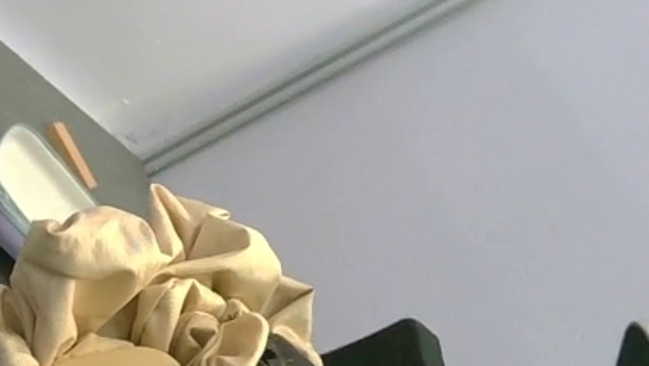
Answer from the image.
> Estimate the distance from the camera to pixel (74, 205).
approx. 63.3 cm
> Please determine whether pixel (142, 263) is closer to the camera than pixel (498, 138). (Y/N)
Y
> Tell me the depth offset from pixel (128, 34) to pixel (343, 75).
approx. 20.0 cm
> From where this photo was taken, how far away is pixel (484, 303)?
approx. 86.7 cm
> Work out how far pixel (457, 298) is from the camera's viewpoint.
approx. 87.7 cm
> I need the actual distance from pixel (343, 75) to pixel (457, 298), not the on-screen one.
approx. 33.8 cm
> I'm wondering how far pixel (484, 303) is from pixel (128, 34).
approx. 50.2 cm
